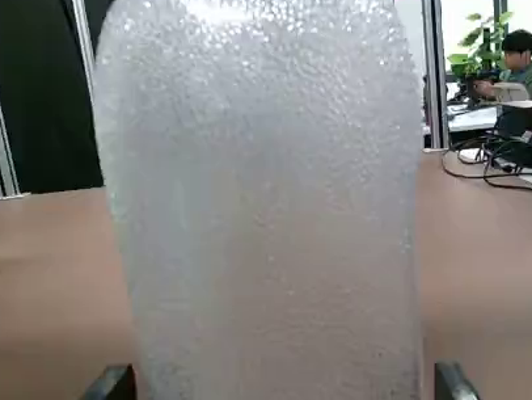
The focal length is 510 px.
Using the gripper's own axes, the move from the fingertips to the bottle at (258, 92) is 3 mm left, 81 mm up and 42 mm back.
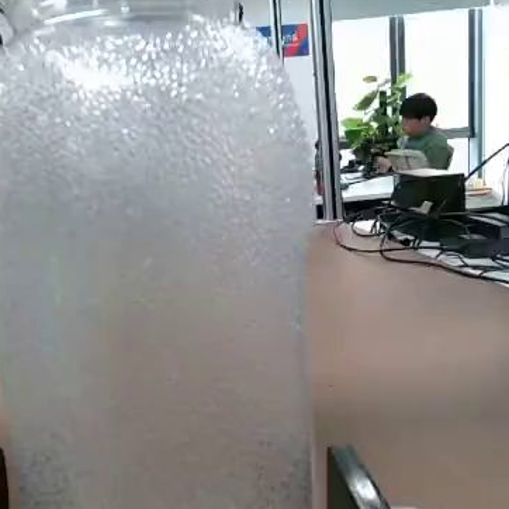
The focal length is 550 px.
Using the gripper's own axes, the move from the fingertips to the bottle at (138, 156) is 3 mm left, 81 mm up and 42 mm back.
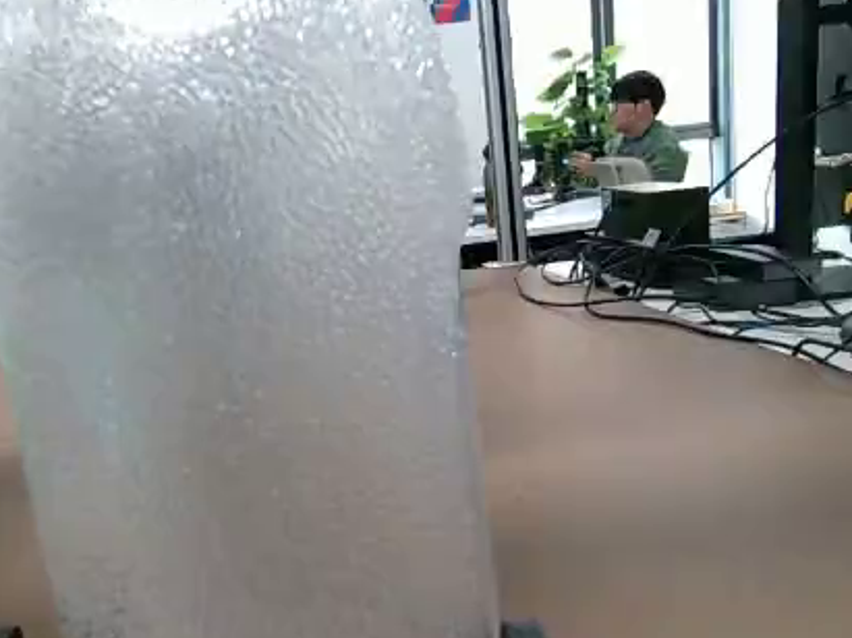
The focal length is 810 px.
Using the gripper's own axes, the move from the fingertips to the bottle at (216, 201) is 5 mm left, 81 mm up and 32 mm back.
